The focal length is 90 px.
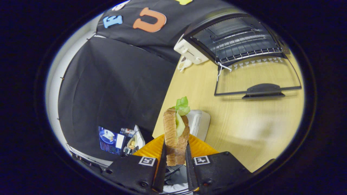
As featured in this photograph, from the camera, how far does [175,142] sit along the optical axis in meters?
0.102

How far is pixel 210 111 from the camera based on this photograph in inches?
10.42

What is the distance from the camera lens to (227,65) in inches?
9.39

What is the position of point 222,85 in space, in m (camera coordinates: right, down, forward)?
(0.152, -0.059, 0.254)

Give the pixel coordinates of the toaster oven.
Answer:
(233,35)

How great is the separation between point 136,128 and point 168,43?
99.1cm

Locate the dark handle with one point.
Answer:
(262, 91)

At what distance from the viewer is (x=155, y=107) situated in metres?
0.929

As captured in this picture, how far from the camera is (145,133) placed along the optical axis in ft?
2.967

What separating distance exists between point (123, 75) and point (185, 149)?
3.003 feet

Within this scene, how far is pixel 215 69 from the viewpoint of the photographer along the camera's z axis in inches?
11.77

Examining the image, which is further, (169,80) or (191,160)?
(169,80)

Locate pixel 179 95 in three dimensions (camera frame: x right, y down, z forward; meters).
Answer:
(0.022, -0.034, 0.461)

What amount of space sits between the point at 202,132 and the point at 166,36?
2.700 ft

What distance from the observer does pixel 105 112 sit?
27.85 inches

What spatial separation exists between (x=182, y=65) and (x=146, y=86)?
0.485m

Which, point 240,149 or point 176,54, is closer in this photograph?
point 240,149

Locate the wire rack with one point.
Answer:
[243,53]

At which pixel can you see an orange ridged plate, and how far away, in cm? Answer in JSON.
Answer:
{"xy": [200, 147], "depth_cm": 9.0}

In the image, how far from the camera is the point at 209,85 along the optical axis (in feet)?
0.995

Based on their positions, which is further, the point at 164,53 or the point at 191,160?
the point at 164,53

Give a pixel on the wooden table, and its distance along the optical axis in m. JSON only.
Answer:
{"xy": [243, 121], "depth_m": 0.161}
